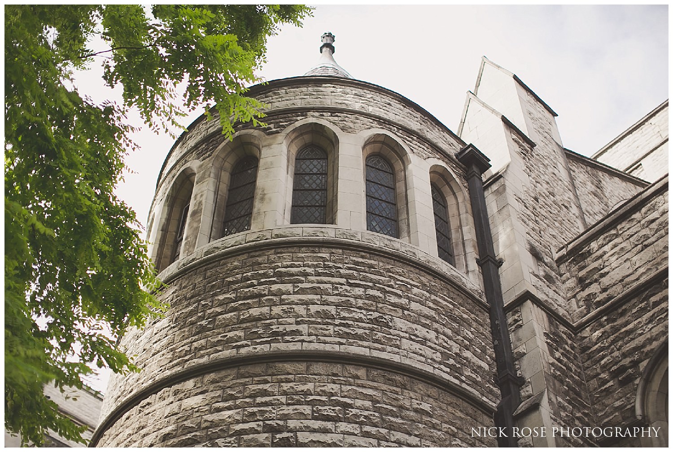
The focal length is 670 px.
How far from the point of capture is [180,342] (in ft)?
24.7

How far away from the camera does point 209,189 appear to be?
9414 mm

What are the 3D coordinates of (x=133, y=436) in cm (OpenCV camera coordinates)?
(-212, 221, 703)

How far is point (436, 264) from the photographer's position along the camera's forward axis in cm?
848

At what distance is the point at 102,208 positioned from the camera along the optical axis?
6.08 meters

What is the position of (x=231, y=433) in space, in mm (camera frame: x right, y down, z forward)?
(-984, 1952, 6309)

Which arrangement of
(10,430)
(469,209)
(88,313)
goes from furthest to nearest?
(469,209), (88,313), (10,430)

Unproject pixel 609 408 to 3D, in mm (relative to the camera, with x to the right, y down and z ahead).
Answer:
(3241, 2163, 7973)

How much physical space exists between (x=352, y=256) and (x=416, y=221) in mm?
1281

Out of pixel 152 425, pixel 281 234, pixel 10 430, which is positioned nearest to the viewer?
pixel 10 430

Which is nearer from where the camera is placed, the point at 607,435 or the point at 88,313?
the point at 88,313

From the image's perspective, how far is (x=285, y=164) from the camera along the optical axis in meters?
9.22

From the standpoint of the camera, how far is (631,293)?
8484mm

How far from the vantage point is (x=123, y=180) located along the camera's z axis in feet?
22.4

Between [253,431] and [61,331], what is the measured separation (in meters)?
1.99

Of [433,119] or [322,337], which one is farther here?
[433,119]

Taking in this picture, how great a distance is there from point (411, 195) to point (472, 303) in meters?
1.69

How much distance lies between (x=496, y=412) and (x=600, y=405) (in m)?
1.51

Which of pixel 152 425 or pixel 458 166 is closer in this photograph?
pixel 152 425

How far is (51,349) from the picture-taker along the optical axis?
511cm

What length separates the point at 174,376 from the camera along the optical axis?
23.2 ft

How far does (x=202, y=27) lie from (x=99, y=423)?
4.85 m

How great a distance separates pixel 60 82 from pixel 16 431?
2.77 meters
